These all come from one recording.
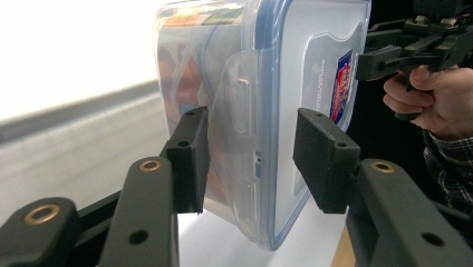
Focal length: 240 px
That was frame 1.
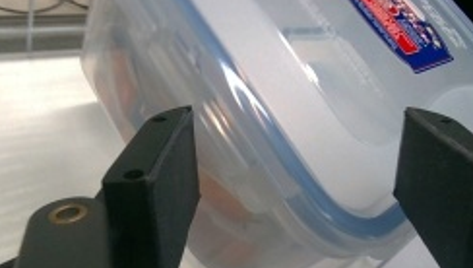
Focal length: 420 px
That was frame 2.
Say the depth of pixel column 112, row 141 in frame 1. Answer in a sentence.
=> It's about 33.5 cm away.
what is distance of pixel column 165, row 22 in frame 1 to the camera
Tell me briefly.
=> Looks like 13.8 cm.
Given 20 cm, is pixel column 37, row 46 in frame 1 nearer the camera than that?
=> no
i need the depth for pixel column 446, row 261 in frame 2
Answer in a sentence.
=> It's about 8.6 cm away.
